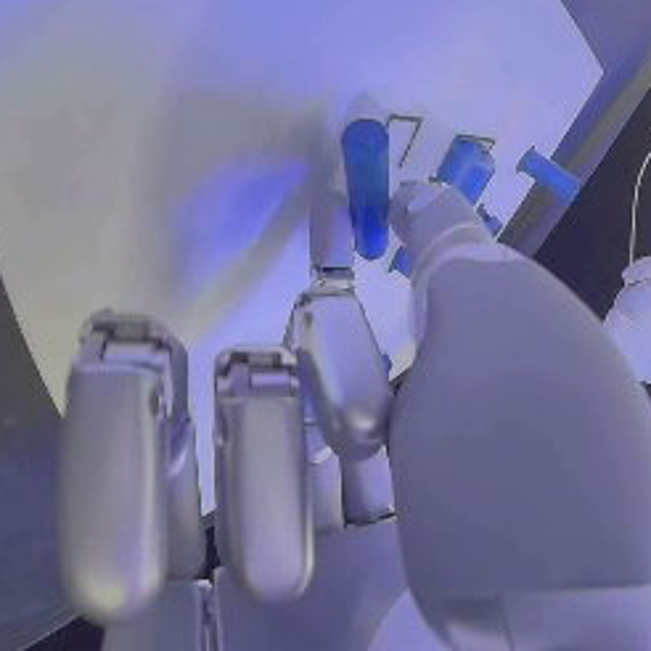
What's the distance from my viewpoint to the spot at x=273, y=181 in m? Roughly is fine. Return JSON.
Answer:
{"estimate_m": 0.12}
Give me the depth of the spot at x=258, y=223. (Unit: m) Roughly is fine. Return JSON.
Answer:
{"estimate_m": 0.13}
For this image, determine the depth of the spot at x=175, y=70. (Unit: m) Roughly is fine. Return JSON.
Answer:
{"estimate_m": 0.07}
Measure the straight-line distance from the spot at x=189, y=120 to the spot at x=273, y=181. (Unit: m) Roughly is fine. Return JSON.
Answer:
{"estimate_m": 0.04}
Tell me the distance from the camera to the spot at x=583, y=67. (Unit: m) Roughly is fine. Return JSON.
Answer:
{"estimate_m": 0.19}
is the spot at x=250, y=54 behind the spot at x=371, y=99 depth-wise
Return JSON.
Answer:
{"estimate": false}
